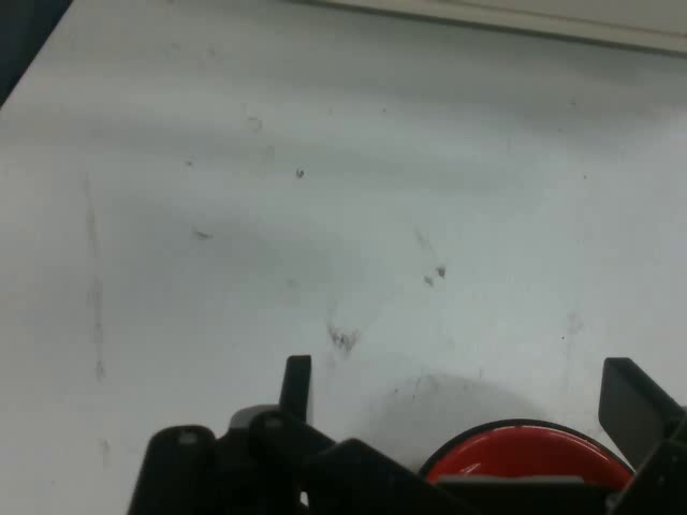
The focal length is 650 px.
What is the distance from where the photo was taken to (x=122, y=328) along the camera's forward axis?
0.40m

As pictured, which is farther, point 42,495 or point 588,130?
point 588,130

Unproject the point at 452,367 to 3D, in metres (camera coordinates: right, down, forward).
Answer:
(0.070, 0.072, 0.423)

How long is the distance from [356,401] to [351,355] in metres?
0.03

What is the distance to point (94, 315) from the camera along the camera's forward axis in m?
0.40

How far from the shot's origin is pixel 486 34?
1.758 ft

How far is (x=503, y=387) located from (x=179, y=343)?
0.21 meters

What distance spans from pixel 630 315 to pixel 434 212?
15.3 centimetres

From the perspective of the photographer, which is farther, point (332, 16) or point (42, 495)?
point (332, 16)

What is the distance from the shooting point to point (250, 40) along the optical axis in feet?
1.64

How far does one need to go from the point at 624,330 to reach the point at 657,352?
0.03 metres

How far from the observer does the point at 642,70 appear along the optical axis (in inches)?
21.52

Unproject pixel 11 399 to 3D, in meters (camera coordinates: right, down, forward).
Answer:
(-0.192, 0.083, 0.377)

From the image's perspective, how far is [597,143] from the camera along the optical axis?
1.675 feet

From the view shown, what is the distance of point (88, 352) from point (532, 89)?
0.38m

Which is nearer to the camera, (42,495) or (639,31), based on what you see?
(42,495)

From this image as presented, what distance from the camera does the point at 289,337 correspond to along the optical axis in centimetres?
41.4

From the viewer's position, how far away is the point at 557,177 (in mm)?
491

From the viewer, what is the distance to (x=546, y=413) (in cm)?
42.0

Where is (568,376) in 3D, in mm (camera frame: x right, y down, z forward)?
(148, 79, 432)

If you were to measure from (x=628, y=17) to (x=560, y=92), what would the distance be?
0.236 feet
